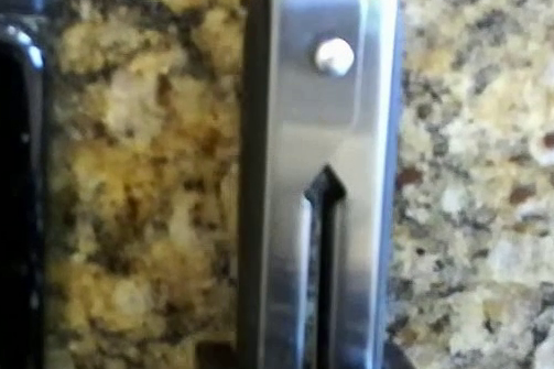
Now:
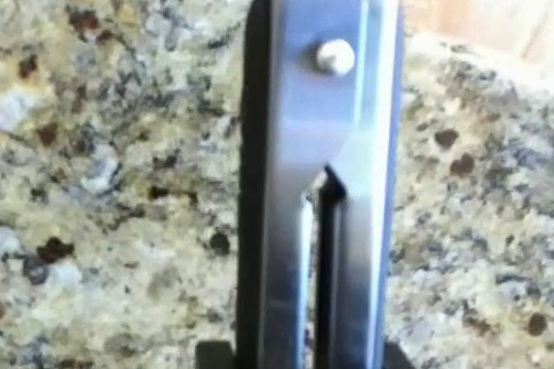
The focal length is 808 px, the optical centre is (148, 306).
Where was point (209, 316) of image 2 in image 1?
out of view
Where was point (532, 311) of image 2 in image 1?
out of view
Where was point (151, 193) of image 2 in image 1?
out of view
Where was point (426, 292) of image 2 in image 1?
out of view
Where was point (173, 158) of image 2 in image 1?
out of view
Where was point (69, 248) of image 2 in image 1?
out of view
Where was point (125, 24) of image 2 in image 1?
out of view
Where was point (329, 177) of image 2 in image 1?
moved
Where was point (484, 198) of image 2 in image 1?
out of view
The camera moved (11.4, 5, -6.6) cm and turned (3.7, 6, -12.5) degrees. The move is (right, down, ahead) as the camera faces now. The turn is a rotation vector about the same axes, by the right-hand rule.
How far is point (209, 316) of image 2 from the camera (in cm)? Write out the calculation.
Same point in image 1: out of view, so can't triangulate
Estimated depth ~ 25.4 cm
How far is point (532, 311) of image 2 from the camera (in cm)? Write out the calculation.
Same point in image 1: out of view, so can't triangulate
Estimated depth ~ 25.9 cm
